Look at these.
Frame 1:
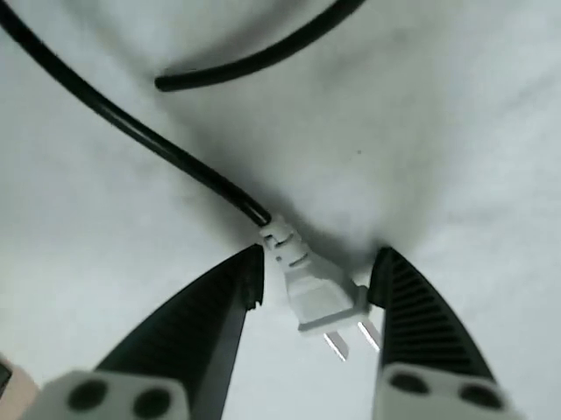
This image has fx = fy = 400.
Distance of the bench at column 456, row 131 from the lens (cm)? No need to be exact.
10 centimetres
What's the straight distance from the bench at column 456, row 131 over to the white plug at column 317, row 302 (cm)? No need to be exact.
6 centimetres
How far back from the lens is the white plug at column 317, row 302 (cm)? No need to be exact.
11 centimetres
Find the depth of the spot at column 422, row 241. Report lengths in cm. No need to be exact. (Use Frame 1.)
11 centimetres
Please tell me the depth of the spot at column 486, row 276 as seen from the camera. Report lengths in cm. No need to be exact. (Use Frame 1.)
12 centimetres
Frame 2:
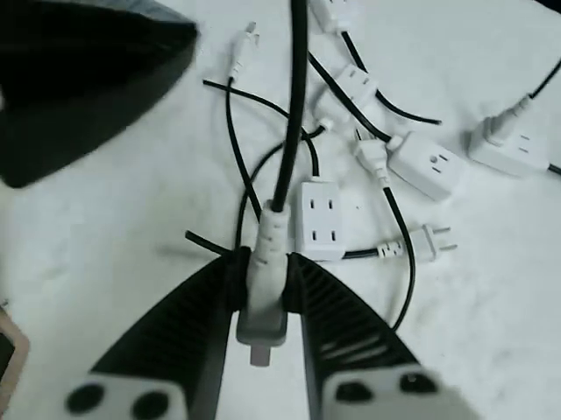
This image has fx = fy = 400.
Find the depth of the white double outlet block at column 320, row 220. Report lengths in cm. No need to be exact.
25 centimetres
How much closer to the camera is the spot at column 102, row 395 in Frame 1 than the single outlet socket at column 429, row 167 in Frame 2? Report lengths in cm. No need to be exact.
20 centimetres
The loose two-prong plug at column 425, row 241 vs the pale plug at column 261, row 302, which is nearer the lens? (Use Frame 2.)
The pale plug
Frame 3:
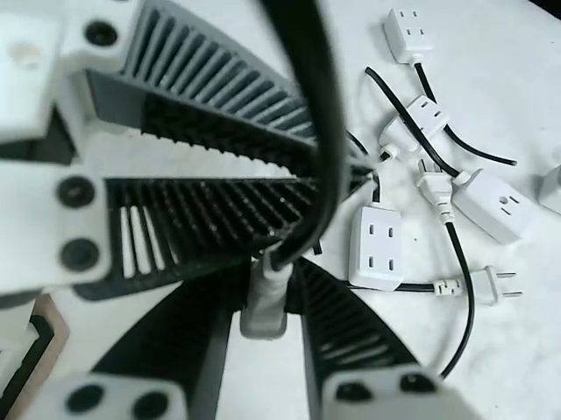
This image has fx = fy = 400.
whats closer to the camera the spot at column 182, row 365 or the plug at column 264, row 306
The spot at column 182, row 365
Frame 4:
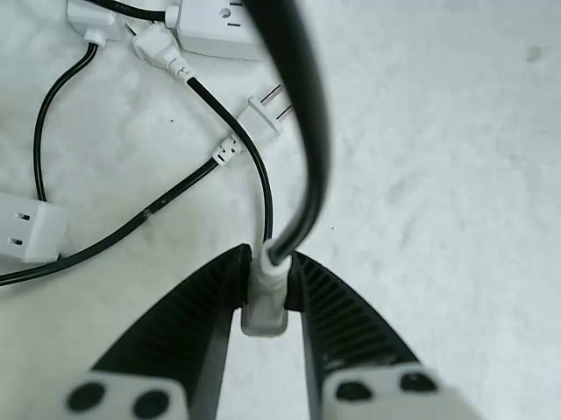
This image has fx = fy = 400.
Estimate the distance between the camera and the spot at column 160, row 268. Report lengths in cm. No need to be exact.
20 centimetres
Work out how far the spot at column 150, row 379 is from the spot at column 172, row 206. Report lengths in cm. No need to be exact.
14 centimetres
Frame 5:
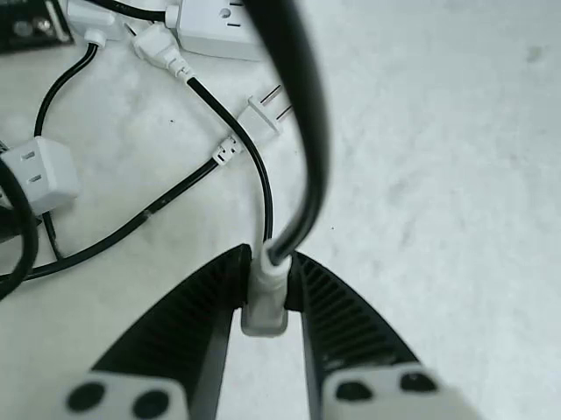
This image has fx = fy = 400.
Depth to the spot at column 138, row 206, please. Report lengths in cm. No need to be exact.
21 centimetres
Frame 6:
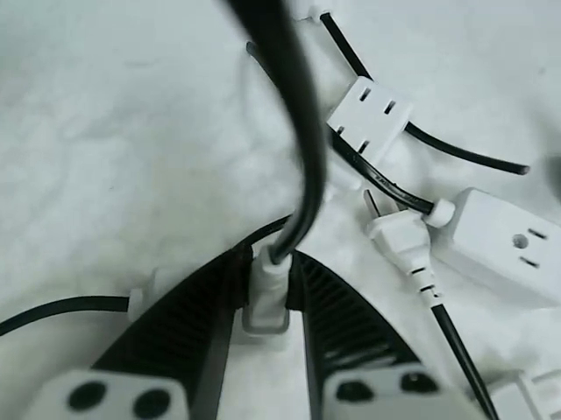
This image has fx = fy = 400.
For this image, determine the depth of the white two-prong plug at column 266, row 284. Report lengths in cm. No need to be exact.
12 centimetres
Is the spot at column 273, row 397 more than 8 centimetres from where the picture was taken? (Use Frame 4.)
Yes
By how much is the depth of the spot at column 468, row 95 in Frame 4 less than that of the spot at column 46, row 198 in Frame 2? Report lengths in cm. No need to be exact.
4 centimetres
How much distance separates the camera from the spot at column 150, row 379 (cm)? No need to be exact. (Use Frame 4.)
8 centimetres
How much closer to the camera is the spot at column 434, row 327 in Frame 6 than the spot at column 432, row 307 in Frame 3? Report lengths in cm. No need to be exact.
9 centimetres
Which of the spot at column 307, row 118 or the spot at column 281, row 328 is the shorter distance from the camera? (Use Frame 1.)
The spot at column 307, row 118
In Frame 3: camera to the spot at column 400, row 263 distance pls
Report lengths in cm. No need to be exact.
24 centimetres
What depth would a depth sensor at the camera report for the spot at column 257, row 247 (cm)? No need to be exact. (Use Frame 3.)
9 centimetres
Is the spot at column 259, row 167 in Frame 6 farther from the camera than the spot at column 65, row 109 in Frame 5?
No
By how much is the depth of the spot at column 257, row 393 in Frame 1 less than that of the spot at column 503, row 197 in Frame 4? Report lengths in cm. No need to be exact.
6 centimetres
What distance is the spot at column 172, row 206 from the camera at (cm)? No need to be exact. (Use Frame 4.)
21 centimetres
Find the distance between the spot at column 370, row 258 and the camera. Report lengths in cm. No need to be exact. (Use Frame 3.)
24 centimetres
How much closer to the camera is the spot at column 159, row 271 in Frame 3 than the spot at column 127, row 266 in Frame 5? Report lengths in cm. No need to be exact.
13 centimetres
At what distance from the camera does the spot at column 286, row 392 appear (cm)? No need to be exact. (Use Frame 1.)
15 centimetres
